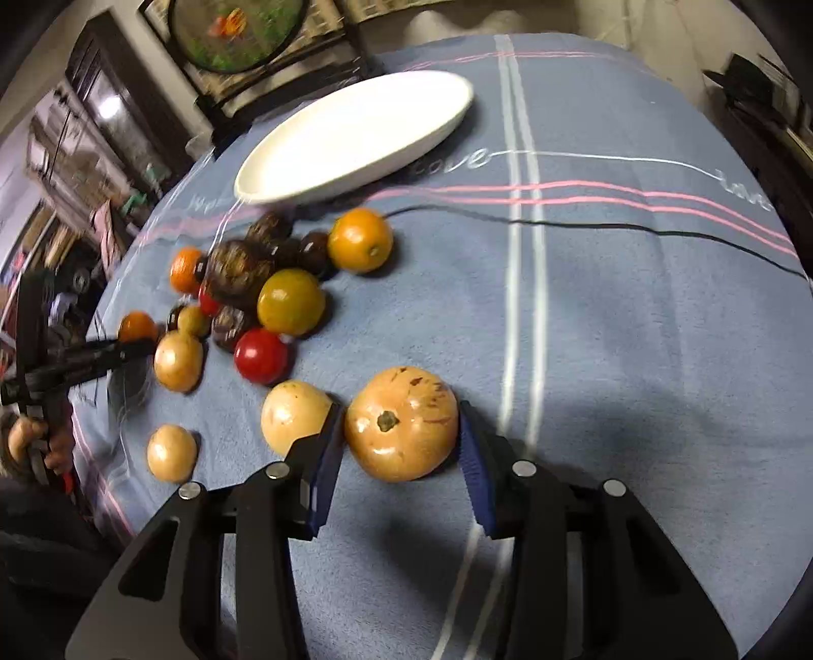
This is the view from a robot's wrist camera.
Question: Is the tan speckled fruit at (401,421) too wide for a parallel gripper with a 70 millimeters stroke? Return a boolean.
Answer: False

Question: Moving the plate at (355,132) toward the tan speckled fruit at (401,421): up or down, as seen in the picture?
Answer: Down.

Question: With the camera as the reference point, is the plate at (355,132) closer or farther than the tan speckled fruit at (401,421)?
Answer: Farther.

